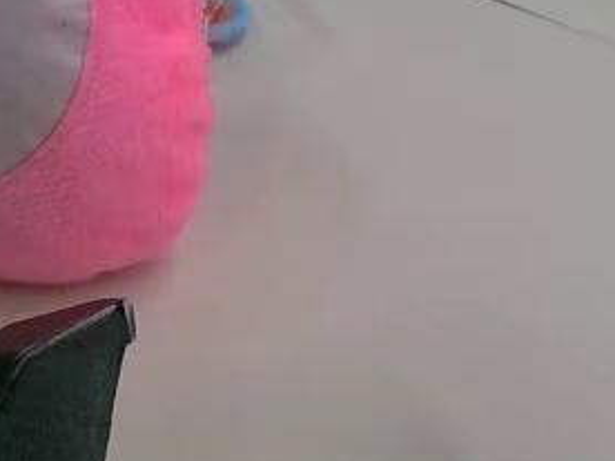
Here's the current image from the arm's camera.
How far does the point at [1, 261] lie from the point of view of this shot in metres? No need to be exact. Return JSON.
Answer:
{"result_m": 0.15}
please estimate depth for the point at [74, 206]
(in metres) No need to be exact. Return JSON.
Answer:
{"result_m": 0.14}
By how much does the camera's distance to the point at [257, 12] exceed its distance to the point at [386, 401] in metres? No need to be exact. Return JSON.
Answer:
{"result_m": 0.13}
